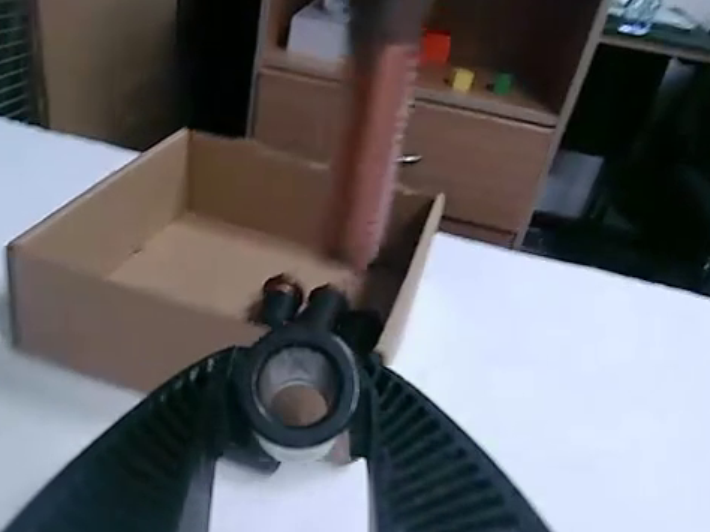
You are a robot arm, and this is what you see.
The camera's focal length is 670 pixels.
What's the z-distance of point [176, 342] from the camera?
Options: 1357 millimetres | 629 millimetres | 135 millimetres | 292 millimetres
292 millimetres
is point [113, 334] behind point [226, 441] depth-wise
Options: No | Yes
Yes
How far away from the viewer does point [282, 447] sit?
Options: 34 millimetres | 63 millimetres | 220 millimetres | 118 millimetres
118 millimetres
Which one is more distant from the lens: point [83, 421] or point [165, 394]?
Options: point [83, 421] | point [165, 394]
point [83, 421]
